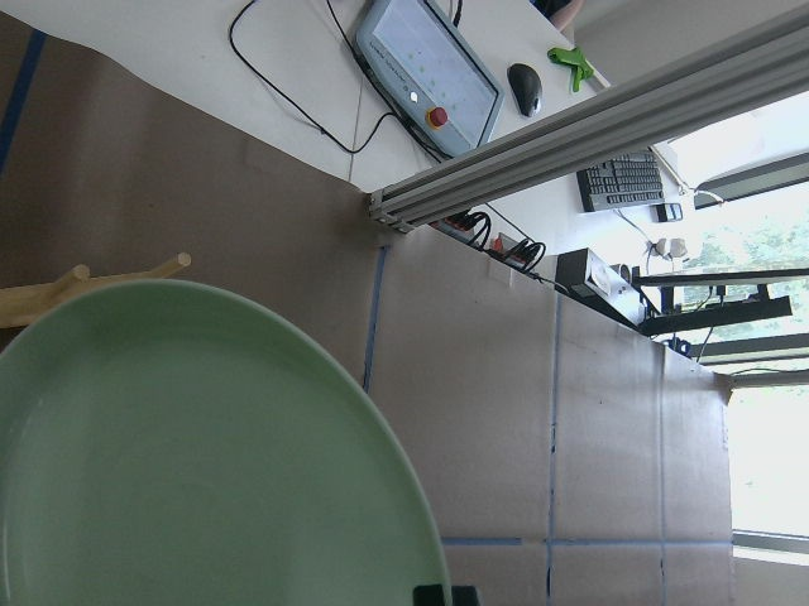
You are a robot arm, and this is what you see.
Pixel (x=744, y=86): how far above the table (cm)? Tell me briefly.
Measured up from the table, pixel (x=744, y=86) is at 41.5cm.
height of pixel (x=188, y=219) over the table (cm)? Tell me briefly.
Measured up from the table, pixel (x=188, y=219) is at 0.0cm.
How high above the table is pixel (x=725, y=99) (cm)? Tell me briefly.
Pixel (x=725, y=99) is 40.0cm above the table.
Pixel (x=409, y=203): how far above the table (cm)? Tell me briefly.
Measured up from the table, pixel (x=409, y=203) is at 6.6cm.
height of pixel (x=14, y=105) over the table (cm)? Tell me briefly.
Pixel (x=14, y=105) is 0.0cm above the table.
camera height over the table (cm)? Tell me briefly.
The lens's height over the table is 53.2cm.
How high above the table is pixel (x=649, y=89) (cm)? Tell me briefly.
Measured up from the table, pixel (x=649, y=89) is at 35.3cm.
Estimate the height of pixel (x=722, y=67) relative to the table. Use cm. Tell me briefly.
Measured up from the table, pixel (x=722, y=67) is at 40.9cm.
